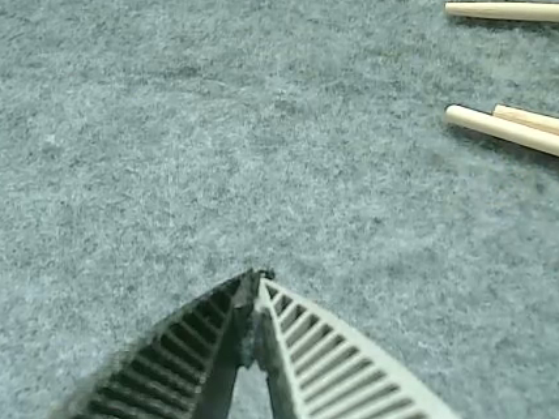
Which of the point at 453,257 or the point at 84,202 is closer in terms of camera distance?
the point at 453,257

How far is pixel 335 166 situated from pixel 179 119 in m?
0.061

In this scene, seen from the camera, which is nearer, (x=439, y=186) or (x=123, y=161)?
(x=439, y=186)

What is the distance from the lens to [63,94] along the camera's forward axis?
229 millimetres

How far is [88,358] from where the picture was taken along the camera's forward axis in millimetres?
182

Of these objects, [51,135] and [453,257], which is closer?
[453,257]

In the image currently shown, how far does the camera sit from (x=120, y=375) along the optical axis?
96mm

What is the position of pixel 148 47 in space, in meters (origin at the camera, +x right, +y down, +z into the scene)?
(-0.051, -0.063, 0.229)

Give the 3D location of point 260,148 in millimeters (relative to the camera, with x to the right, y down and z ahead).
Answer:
(-6, -21, 198)

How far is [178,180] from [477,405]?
0.376ft

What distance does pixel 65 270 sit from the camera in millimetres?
197

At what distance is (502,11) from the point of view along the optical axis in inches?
7.63

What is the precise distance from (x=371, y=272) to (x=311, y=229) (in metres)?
0.023

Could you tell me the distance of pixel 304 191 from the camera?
187 millimetres

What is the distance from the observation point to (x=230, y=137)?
0.665ft

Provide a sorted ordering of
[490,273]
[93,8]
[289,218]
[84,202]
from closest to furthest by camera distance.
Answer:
[490,273], [289,218], [84,202], [93,8]

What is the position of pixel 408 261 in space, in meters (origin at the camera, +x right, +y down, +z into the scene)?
(0.037, 0.015, 0.171)

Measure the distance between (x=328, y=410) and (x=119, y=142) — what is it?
15.0 cm

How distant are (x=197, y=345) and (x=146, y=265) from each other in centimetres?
8.8

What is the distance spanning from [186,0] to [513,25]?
0.124 meters

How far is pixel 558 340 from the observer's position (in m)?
0.154

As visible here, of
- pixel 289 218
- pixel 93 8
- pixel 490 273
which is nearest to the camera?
pixel 490 273

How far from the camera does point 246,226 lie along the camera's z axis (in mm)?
187
